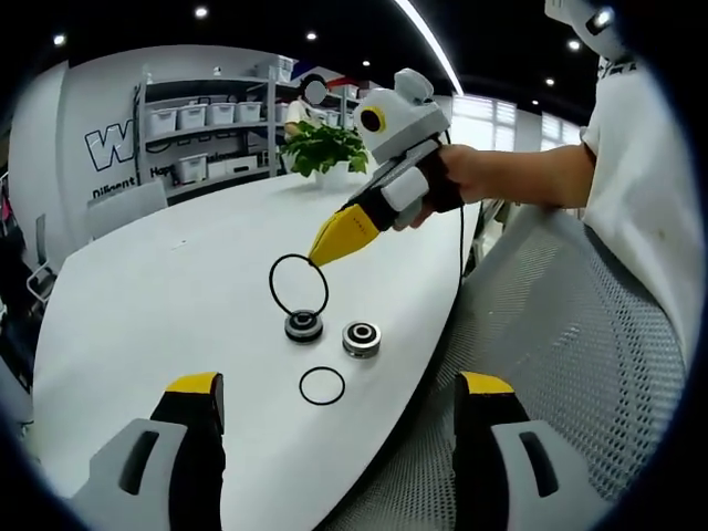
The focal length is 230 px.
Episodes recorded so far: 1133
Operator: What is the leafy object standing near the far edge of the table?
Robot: A green potted plant
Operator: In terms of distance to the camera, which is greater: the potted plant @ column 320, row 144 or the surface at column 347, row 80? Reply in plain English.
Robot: In this photo, of the potted plant @ column 320, row 144 and the surface at column 347, row 80, the more distant one is the surface at column 347, row 80.
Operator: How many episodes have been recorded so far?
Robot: 1133 episodes
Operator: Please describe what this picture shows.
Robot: A person holds a gripper with a yellow tip that is grasping a black ring above a white table, on which there are two round metallic parts and another black ring.
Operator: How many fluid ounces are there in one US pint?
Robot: 16 fluid ounces
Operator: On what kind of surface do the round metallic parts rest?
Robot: They rest on a smooth white tabletop.
